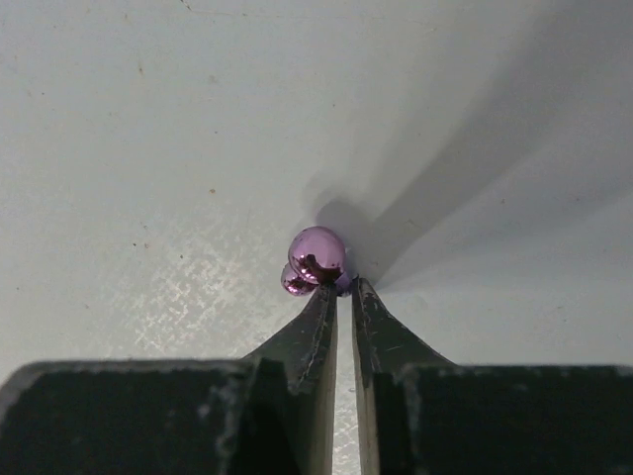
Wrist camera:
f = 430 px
Find the depth of pixel (530, 380). Measure in centimeters. 3.2 cm
How far is pixel (527, 303) from me, looking through this camera, in centimeters? 13.5 cm
Next, the distance between pixel (530, 380) and pixel (156, 120). Measure in centimeters. 14.0 cm
Compute the depth of pixel (502, 230) in camera coordinates. Measure in centimeters. 12.6 cm
Give the depth of pixel (591, 120) relative to the camera. Measure in centimeters. 10.6 cm
How far from the camera would you say pixel (61, 274) is, in centimeters? 19.4 cm
From where the camera is, is pixel (156, 120) the more distant one compared to pixel (16, 287)? No
Determine the distance from pixel (502, 230) to pixel (16, 287). Measure in centimeters. 21.5 cm
